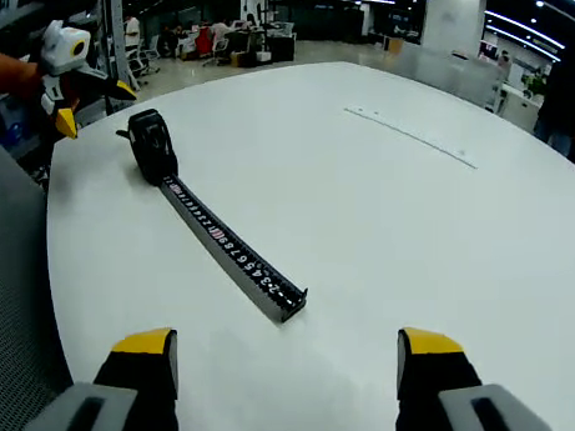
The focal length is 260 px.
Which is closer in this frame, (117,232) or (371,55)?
(117,232)

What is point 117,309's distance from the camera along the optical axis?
0.600 feet

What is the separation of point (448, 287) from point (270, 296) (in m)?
0.163

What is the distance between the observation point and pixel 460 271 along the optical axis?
21.8cm

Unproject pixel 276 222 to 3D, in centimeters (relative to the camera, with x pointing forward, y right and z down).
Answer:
(26.7, -1.1, 0.8)

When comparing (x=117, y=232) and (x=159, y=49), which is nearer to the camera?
(x=117, y=232)

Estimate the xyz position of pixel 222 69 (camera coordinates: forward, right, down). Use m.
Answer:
(3.885, -1.106, -2.471)

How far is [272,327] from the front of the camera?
184 mm

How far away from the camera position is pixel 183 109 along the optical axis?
0.529 metres

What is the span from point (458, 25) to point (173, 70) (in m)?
5.655

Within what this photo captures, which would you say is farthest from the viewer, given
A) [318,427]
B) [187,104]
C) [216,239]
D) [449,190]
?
[187,104]

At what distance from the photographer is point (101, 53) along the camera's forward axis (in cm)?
98.3

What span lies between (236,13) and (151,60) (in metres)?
2.260

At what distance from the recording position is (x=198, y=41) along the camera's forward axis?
13.654ft

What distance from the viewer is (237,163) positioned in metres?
0.351

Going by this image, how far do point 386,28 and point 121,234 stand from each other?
6769 mm

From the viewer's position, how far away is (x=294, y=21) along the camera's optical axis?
4.887m

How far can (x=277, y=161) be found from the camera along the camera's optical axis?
0.356 m

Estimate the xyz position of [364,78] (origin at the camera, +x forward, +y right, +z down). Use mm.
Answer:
(817, 275, -487)

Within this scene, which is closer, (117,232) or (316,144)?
(117,232)

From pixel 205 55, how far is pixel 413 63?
4677mm

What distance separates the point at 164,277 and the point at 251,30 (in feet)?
16.387

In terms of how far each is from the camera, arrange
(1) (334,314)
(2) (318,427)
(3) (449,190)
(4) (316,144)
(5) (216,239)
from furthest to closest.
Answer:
1. (4) (316,144)
2. (3) (449,190)
3. (5) (216,239)
4. (1) (334,314)
5. (2) (318,427)
